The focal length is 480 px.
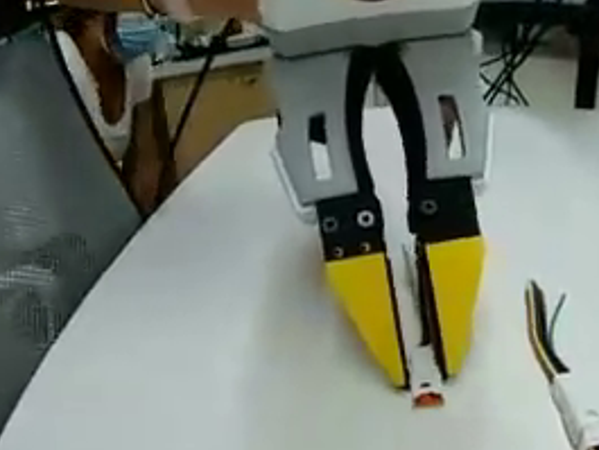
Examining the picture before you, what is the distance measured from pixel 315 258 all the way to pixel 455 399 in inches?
4.78

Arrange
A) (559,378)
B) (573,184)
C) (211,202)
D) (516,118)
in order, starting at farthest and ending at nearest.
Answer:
(516,118) → (211,202) → (573,184) → (559,378)

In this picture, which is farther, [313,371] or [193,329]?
[193,329]

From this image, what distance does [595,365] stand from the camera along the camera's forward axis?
0.149 metres

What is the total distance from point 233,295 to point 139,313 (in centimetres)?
5.3

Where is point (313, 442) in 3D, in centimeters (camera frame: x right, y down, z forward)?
(0.2, 7.1, 14.7)

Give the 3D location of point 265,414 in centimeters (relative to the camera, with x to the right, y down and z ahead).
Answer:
(-1.5, 6.6, 16.2)

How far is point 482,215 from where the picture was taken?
0.898 feet

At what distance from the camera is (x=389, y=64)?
0.600 ft

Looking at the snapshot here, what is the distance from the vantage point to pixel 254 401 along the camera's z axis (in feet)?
0.555

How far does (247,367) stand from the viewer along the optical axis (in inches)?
7.36

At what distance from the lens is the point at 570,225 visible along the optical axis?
0.250 metres

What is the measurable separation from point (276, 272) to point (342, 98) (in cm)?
10.7

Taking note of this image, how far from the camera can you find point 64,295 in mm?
277

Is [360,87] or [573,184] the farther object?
[573,184]

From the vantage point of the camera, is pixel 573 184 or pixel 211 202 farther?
pixel 211 202

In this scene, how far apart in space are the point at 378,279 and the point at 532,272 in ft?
0.334

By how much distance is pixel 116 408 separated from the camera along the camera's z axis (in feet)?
0.585

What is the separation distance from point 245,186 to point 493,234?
200 millimetres

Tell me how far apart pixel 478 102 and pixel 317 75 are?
0.061 m

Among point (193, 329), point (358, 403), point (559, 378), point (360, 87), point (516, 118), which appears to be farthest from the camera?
point (516, 118)

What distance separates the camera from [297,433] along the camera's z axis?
15.2cm

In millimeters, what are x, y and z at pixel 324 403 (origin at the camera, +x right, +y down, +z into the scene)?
(7, 63, 161)
